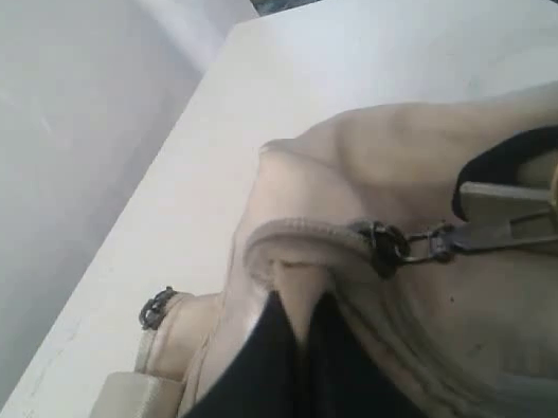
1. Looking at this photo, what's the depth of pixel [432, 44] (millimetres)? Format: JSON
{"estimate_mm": 476}
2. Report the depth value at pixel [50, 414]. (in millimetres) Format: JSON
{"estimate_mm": 433}
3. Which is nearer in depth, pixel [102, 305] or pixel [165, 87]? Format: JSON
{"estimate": "pixel [102, 305]"}
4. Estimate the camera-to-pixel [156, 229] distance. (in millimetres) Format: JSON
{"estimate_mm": 521}
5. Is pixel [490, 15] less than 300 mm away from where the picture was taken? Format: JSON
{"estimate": false}
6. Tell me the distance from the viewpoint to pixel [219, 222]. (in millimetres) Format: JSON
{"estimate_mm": 478}
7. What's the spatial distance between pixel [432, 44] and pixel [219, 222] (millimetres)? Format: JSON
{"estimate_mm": 256}
